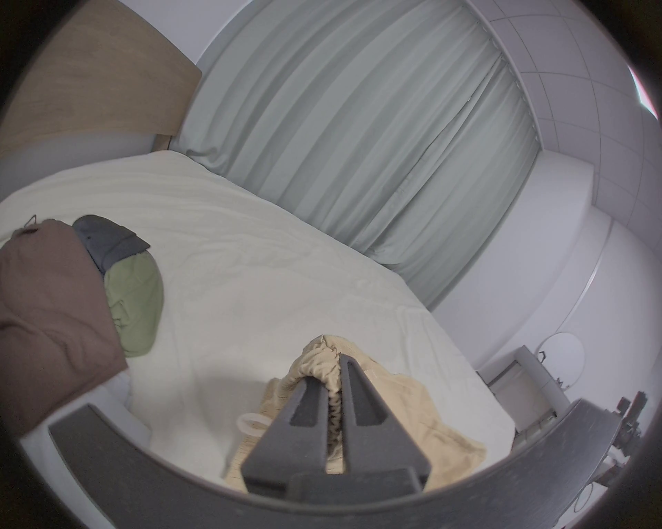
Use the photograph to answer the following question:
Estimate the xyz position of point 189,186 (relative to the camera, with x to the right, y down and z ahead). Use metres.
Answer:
(-0.527, -0.292, 0.523)

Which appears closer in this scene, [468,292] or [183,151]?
[183,151]

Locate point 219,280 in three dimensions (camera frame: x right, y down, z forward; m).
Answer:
(-0.220, 0.031, 0.317)

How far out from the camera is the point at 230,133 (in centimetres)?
77.1

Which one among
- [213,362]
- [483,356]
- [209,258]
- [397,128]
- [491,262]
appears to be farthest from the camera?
[491,262]

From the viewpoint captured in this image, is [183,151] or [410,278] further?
[410,278]

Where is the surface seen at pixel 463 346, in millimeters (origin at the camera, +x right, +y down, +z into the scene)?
(1412, 872, 1519)

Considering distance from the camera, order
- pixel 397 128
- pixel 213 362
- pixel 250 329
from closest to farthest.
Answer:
pixel 213 362
pixel 250 329
pixel 397 128

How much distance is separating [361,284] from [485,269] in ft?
5.66

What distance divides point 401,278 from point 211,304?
1532mm

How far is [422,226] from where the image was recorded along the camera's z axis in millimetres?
1343

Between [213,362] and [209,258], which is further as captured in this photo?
[209,258]

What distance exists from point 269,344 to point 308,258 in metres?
0.43

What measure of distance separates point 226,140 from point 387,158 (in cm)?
99.9

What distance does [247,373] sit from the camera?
0.21 meters

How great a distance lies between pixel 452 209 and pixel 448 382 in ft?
4.47

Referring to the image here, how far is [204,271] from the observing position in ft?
1.02

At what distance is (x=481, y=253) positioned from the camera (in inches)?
64.21

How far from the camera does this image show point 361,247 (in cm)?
136.3

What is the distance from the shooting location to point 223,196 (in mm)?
654

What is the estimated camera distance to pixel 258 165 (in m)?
0.93

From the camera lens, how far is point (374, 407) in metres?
0.05

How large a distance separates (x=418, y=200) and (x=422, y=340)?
1031 mm
